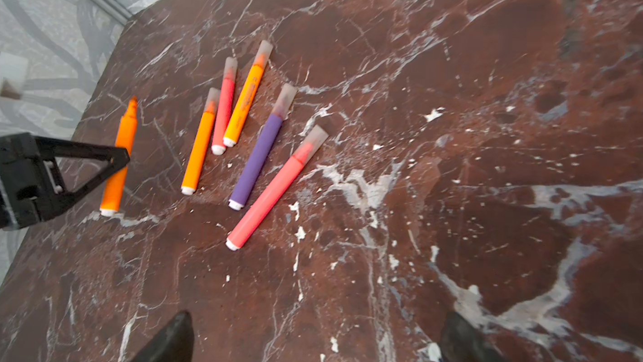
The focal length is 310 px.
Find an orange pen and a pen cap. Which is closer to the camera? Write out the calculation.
Orange pen: pixel (207, 120), depth ≈ 38.3 cm
Pen cap: pixel (286, 96), depth ≈ 32.8 cm
Depths: 32.8 < 38.3
Closer to the camera: pen cap
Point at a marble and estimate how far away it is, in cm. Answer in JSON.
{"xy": [512, 31], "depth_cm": 23.9}
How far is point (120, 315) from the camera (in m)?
0.336
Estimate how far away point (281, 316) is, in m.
0.240
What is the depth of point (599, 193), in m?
0.174
